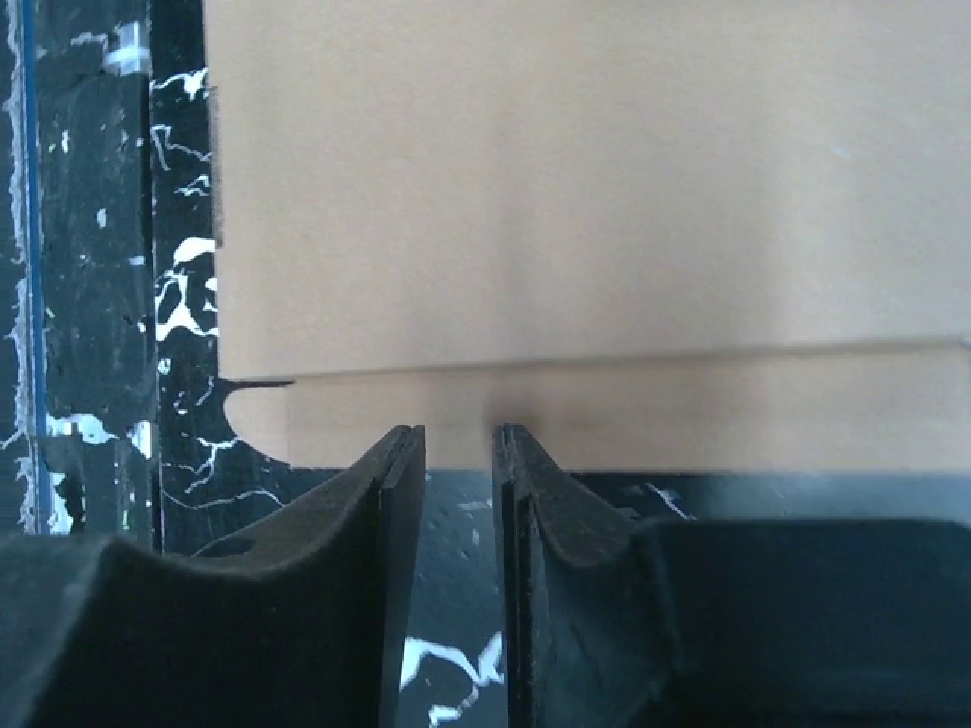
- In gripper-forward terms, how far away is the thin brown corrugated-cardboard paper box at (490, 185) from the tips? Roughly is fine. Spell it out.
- two inches
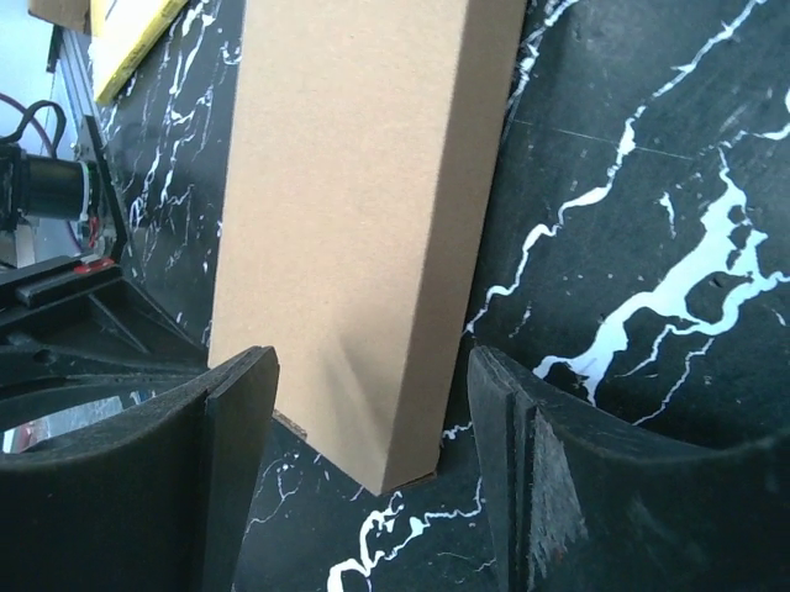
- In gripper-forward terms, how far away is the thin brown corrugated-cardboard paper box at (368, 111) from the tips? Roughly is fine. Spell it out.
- three inches
